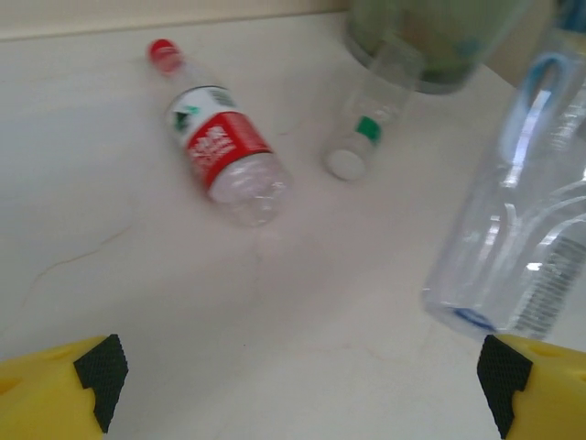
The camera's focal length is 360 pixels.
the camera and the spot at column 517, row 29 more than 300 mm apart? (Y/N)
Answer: Y
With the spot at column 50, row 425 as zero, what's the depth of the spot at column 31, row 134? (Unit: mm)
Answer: 252 mm
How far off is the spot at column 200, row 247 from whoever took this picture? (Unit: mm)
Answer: 294 mm
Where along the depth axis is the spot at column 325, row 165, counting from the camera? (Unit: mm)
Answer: 383 mm
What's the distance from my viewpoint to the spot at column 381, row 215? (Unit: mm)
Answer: 358 mm
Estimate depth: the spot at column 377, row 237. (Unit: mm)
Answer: 341 mm
